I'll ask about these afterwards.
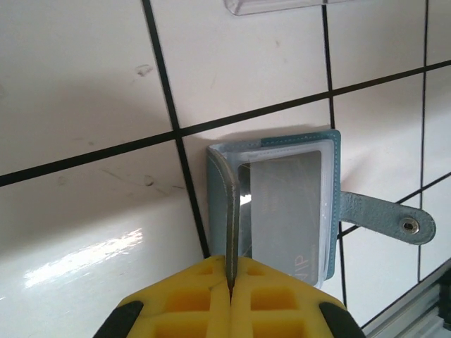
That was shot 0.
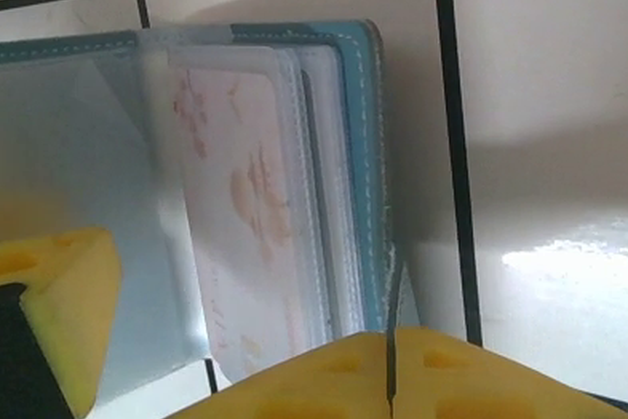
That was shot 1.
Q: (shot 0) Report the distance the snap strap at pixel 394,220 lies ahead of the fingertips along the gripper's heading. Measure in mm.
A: 60 millimetres
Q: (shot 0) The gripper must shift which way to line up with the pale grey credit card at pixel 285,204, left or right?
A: Right
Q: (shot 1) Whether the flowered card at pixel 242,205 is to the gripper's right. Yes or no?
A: No
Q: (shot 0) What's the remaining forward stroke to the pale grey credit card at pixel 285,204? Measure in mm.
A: 59 millimetres
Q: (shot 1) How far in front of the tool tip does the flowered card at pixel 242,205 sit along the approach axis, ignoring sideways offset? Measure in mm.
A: 57 millimetres
